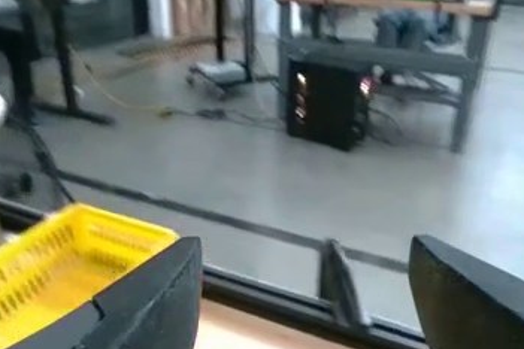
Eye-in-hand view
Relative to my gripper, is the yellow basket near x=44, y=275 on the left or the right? left
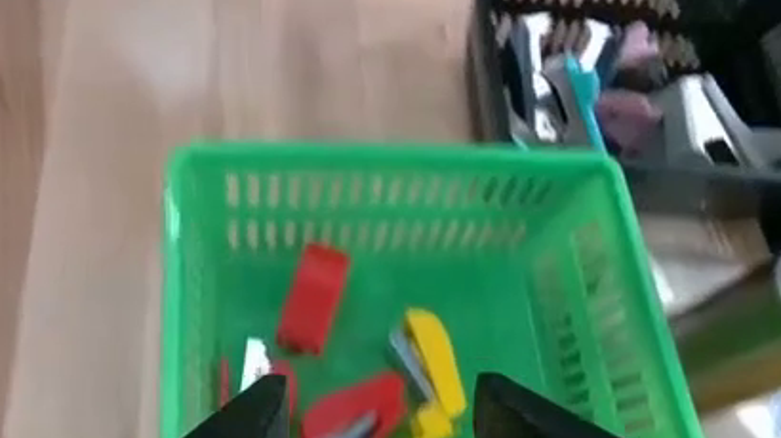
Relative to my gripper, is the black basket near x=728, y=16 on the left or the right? right
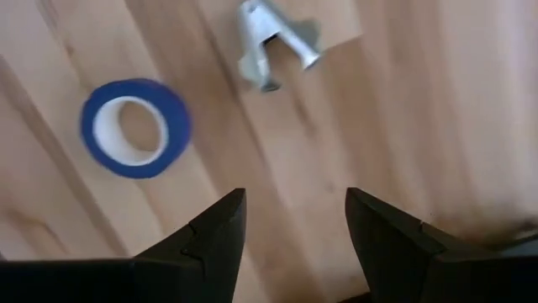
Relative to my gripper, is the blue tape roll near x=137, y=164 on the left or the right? left
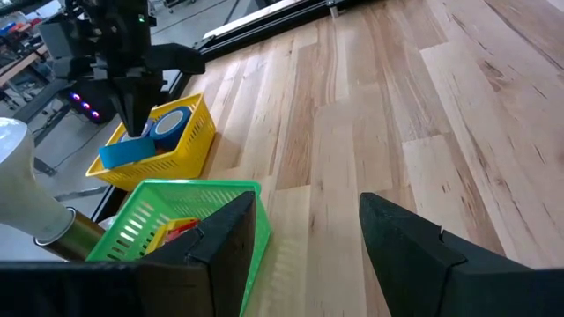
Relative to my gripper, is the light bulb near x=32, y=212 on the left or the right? left
